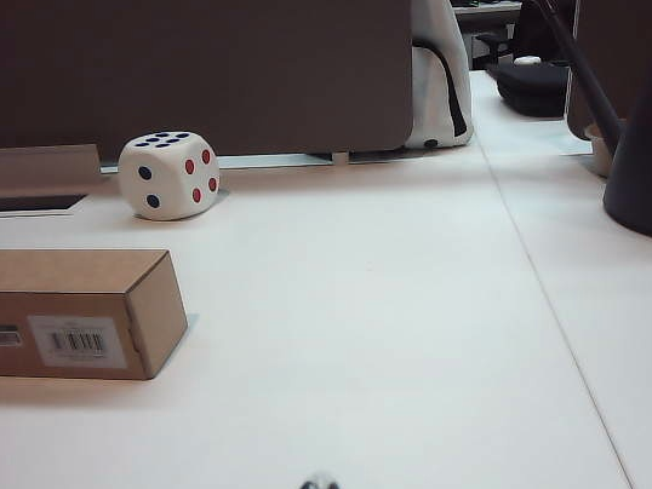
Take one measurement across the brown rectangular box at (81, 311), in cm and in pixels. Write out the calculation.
Physical span: about 8.8 cm
Opposite edges: (81, 376), (82, 250)
Span in pixels = sqrt((82 - 81)^2 + (376 - 250)^2) = 126 px
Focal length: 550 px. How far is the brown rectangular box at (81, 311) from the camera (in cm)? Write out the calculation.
Depth = focal length * physical span / span in pixels = 550 * 8.8 / 126 = 38.4 cm
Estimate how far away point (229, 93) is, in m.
0.720
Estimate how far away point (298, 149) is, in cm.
75.3
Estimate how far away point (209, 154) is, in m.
0.633
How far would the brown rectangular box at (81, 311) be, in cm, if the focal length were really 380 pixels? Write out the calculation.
Depth = focal length * physical span / span in pixels = 380 * 8.8 / 126 = 26.5 cm
